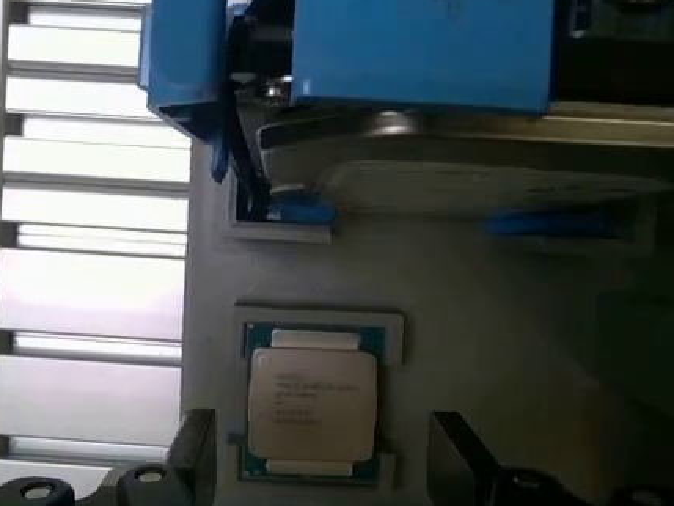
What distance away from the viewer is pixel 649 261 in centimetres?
22.6

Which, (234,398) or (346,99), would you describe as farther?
(234,398)

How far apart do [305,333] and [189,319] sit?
1.65 inches

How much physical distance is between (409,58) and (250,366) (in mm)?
159

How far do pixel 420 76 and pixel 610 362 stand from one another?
7.22 inches

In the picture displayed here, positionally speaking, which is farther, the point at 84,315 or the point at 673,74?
the point at 84,315

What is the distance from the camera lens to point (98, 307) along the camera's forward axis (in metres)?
0.218

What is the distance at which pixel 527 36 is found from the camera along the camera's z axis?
0.063 metres

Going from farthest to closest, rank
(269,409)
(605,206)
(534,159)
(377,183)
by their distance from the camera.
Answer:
1. (269,409)
2. (605,206)
3. (377,183)
4. (534,159)

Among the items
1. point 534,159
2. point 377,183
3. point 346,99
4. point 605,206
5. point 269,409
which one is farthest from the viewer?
point 269,409

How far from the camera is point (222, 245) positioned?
0.699ft

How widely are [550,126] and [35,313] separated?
0.659 feet

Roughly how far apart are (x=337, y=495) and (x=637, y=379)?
0.106m

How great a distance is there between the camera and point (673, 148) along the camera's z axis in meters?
0.075

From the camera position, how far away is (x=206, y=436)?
0.414ft

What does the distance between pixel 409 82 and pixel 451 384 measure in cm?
17.6

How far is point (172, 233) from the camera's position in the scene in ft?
0.717

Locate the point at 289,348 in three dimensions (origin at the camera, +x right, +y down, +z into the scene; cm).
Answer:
(-1.6, 3.1, 20.4)

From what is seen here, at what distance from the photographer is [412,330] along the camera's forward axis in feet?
0.722

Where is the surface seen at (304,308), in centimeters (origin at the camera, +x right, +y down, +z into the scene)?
(-1.2, 1.9, 21.6)

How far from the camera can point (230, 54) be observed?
0.063m

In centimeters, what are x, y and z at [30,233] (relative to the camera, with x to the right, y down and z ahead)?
(-11.3, -0.7, 21.7)

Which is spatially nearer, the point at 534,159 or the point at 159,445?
the point at 534,159
